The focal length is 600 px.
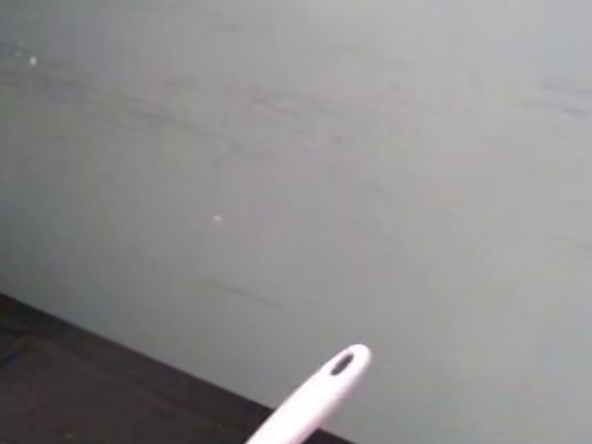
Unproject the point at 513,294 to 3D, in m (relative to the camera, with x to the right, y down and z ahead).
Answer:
(0.247, 0.084, 0.705)

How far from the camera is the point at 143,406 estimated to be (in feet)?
1.418

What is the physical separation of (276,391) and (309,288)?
0.527 feet

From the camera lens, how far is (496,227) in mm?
695

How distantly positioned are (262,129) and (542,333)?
40.7cm

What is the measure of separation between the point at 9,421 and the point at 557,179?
577mm

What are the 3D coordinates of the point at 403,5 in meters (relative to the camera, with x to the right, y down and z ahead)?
(0.115, -0.236, 0.680)

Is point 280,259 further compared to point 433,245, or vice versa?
point 280,259

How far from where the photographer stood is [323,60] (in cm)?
71.7

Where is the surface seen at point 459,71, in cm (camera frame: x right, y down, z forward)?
(17.6, -16.2, 67.6)

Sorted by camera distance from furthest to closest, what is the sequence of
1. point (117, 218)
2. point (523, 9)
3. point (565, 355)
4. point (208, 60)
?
point (117, 218) > point (208, 60) > point (565, 355) > point (523, 9)

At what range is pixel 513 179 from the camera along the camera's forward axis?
682 mm

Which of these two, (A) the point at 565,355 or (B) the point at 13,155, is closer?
(A) the point at 565,355

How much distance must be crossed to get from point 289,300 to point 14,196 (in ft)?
1.523

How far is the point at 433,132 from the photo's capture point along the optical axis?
696mm

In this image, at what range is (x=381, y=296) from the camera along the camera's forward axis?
751 millimetres

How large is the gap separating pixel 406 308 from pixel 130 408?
408mm

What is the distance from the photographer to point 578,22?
0.634m

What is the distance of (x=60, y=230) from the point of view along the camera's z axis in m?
0.885

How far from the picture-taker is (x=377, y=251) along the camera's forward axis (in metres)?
0.742

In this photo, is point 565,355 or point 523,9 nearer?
point 523,9

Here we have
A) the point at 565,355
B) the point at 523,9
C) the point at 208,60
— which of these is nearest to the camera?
the point at 523,9

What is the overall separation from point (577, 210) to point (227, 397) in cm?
43.4
